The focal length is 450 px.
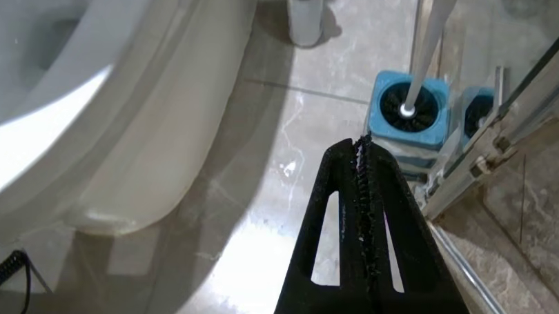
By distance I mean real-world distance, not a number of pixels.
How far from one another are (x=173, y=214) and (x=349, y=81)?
1.195 ft

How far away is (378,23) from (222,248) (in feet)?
1.616

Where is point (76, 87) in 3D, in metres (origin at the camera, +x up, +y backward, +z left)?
(0.049, -0.334, 0.147)

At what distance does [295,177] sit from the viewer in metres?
0.703

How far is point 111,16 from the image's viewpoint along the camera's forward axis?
35.8 cm

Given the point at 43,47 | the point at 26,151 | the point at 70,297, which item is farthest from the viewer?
the point at 70,297

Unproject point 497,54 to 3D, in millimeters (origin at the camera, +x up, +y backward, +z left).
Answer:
(99, -424, -209)

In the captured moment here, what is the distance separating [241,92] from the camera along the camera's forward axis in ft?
2.473

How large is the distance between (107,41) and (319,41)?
506 millimetres

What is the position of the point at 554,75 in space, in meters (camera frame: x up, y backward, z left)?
(0.057, -0.304, -0.192)

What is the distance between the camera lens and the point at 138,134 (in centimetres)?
53.3

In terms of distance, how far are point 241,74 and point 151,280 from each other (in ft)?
1.178

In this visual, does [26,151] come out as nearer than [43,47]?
Yes

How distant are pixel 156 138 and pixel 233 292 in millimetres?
245

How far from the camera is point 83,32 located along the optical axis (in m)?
0.353

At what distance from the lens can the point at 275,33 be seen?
2.619 feet

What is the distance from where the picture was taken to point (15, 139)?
1.047 ft

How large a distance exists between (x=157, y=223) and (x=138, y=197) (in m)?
0.095

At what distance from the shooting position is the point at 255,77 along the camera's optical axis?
76.5cm

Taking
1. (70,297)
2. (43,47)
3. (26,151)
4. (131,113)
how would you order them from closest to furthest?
1. (26,151)
2. (131,113)
3. (43,47)
4. (70,297)

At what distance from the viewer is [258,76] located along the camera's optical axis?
0.765 m

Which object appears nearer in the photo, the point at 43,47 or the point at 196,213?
the point at 43,47

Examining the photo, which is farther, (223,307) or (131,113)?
(223,307)
